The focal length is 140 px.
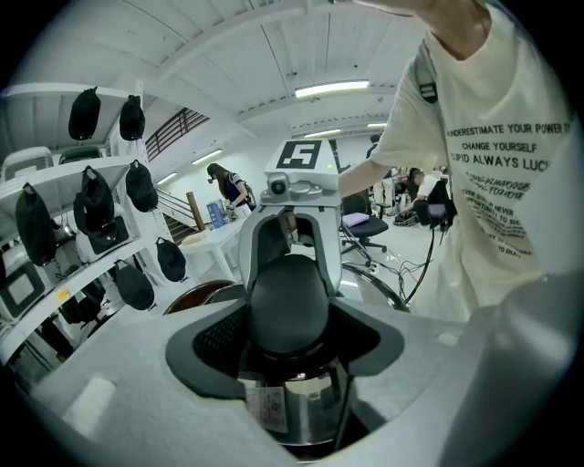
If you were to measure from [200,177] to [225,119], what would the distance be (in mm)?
2677

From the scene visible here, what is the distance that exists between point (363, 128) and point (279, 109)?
11.638 ft

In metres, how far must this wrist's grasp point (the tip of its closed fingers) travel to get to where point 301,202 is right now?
0.105

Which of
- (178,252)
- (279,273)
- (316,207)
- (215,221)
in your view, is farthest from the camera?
(215,221)

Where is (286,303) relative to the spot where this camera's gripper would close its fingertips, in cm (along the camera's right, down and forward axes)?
(-0.9, 0.0, -1.4)

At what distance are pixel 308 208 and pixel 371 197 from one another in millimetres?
3758

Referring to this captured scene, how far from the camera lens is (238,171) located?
413.1 centimetres

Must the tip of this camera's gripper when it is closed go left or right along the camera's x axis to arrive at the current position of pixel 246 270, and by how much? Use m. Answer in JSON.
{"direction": "left", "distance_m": 0.047}

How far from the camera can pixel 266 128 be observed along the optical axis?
11.848 ft

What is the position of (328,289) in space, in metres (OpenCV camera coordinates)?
(0.032, 0.047, 0.103)

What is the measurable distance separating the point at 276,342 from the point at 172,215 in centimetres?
531.7

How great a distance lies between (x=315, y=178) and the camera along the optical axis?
0.156 meters

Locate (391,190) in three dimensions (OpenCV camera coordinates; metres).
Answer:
(2.301, -0.927, 2.593)

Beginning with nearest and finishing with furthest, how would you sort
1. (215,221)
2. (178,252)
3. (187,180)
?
(178,252)
(215,221)
(187,180)

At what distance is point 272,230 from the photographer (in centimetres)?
17.4

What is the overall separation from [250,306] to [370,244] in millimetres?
1933

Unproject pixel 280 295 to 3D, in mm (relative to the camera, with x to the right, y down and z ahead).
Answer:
(-5, 49, 100)

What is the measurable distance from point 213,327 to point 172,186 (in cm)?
630.7

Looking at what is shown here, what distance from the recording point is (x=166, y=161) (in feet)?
11.113

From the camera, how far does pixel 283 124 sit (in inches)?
142.18

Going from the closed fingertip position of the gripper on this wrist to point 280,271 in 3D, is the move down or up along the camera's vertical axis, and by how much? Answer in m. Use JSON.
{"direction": "up", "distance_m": 0.020}

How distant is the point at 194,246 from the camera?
113.2 centimetres

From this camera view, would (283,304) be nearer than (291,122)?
Yes

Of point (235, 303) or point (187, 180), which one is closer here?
point (235, 303)

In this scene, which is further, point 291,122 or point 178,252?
point 291,122

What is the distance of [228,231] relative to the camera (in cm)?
135.3

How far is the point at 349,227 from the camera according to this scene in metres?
1.532
